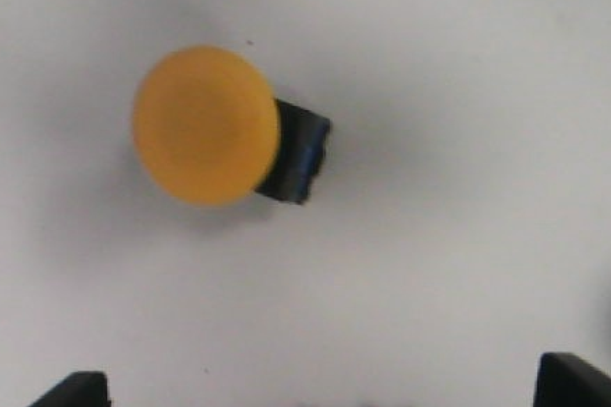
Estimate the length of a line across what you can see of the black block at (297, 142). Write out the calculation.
Physical size ≈ 2.9 cm
Edge pixels: (284, 200), (305, 109)
Apparent size = sqrt((305 - 284)^2 + (200 - 109)^2) = 93 px
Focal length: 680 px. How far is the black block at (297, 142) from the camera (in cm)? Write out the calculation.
Distance from the camera = focal length * physical size / apparent size = 680 * 2.9 / 93 = 21.2 cm
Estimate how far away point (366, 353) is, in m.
0.239
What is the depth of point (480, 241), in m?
0.230
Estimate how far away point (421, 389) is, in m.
0.236
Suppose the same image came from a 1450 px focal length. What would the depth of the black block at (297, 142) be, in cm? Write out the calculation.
Distance from the camera = focal length * physical size / apparent size = 1450 * 2.9 / 93 = 45.2 cm
